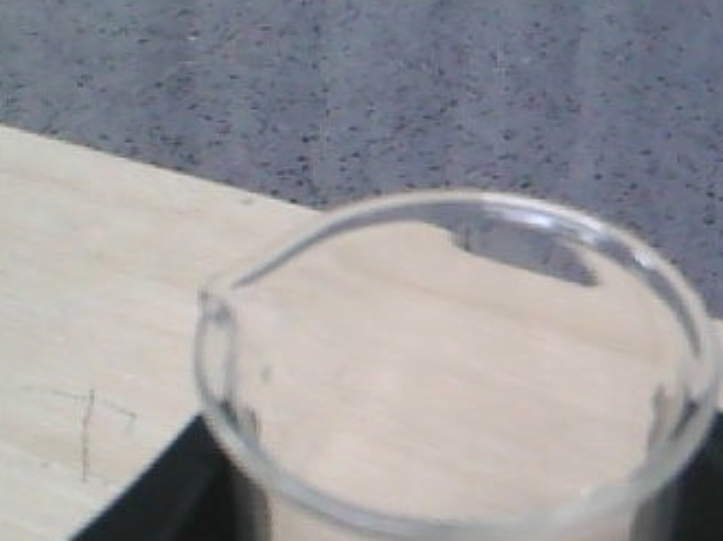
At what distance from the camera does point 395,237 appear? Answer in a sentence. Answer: That's 0.118 m.
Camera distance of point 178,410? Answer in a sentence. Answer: It's 0.181 m away.
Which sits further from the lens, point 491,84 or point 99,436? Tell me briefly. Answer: Probably point 491,84.
